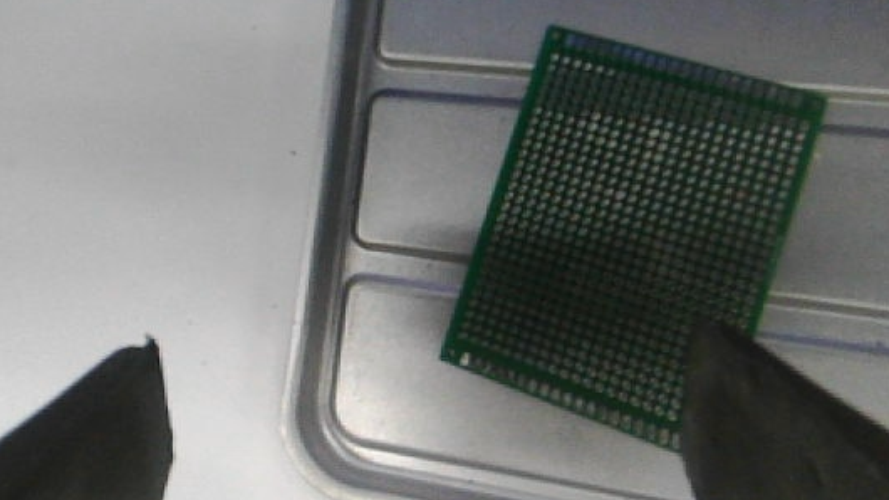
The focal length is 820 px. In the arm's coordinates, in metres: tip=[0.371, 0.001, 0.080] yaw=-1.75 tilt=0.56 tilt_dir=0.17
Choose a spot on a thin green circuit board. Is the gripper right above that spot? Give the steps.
Thin green circuit board: pixel (655, 170)
Going straight down, the gripper lands at: (495, 365)
Error right in the picture ~ 0.037 m
Error up in the picture ~ 0.041 m
Picture right, in the arm's axes = (cos(yaw), sin(yaw)) = (cos(-1.75), sin(-1.75)) = (-0.178, -0.984)
Picture up, in the arm's axes = (-sin(yaw), cos(yaw)) = (0.984, -0.178)
Move = error right * picture right + error up * picture up = 0.037 * (-0.178, -0.984) + 0.041 * (0.984, -0.178) = (0.034, -0.044) m
Goal = tip + move = (0.371, 0.001) + (0.034, -0.044) = (0.405, -0.043) m
Length of the move = sqrt(0.034**2 + (-0.044)**2) = 0.056 m
Lined up (within 0.02 m)? 0.056 >= 0.02, so no
